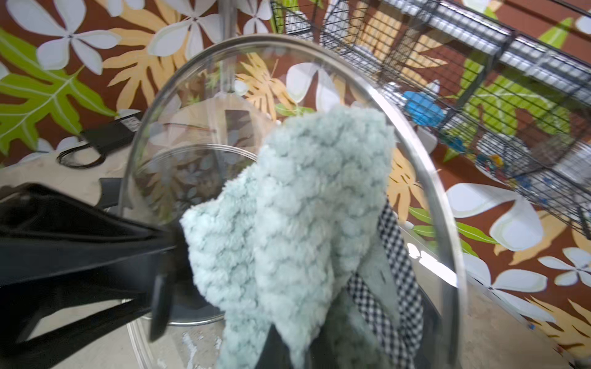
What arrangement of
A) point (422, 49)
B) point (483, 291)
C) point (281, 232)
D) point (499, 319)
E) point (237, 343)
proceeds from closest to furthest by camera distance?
point (281, 232) < point (237, 343) < point (422, 49) < point (499, 319) < point (483, 291)

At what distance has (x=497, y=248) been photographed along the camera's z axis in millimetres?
479

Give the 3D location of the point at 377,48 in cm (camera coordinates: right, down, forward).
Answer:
(17.3, -26.3, 43.1)

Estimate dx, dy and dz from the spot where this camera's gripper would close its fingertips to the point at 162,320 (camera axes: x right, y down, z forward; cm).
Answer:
(-6.5, 1.2, 0.7)

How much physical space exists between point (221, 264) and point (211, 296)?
0.015m

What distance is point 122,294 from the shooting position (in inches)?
5.04

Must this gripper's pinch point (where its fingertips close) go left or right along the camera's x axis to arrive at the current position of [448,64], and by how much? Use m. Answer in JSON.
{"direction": "right", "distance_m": 0.281}

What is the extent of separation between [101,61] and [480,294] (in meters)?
1.016

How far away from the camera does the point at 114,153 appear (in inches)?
18.64

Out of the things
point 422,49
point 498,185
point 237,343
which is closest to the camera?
point 237,343

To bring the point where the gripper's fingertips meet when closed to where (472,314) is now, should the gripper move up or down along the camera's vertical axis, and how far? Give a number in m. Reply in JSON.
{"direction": "down", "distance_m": 0.223}

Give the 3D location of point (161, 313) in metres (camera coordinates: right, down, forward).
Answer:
(-0.065, 0.059, 0.101)

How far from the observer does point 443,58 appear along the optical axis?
0.376 m

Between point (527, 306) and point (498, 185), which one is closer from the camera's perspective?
point (498, 185)

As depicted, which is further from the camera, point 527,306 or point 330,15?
point 527,306

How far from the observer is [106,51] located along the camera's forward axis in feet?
1.489

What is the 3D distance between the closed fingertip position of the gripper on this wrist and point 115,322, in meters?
0.100

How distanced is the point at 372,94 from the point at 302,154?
7.1 cm

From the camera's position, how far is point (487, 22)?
0.306 m

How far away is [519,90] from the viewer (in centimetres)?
33.8

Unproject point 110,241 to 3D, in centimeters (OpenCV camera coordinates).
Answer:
(-9.1, 2.7, 10.2)

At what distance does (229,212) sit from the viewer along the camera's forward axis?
0.077m

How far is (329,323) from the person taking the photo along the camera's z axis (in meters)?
0.071

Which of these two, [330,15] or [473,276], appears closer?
[330,15]

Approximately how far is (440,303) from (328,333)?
66mm

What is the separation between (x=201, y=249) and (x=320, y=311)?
4.9 centimetres

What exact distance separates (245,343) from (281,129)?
8.5 cm
